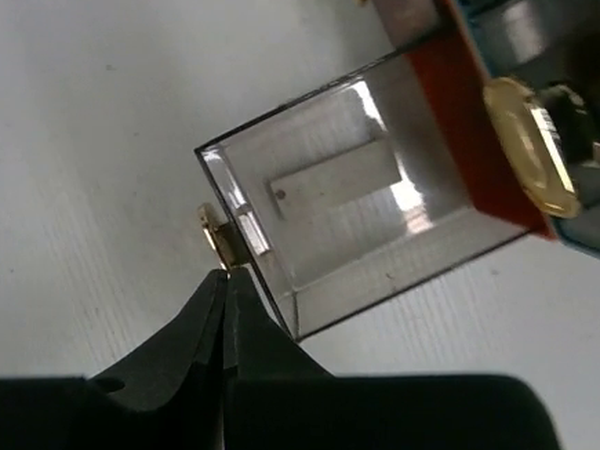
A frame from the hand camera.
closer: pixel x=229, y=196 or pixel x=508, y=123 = Pixel x=508, y=123
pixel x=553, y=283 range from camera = 27 cm
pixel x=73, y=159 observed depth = 25 cm
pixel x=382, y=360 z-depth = 27 cm
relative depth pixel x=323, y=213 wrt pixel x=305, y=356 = 17 cm
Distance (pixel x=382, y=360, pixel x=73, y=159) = 18 cm
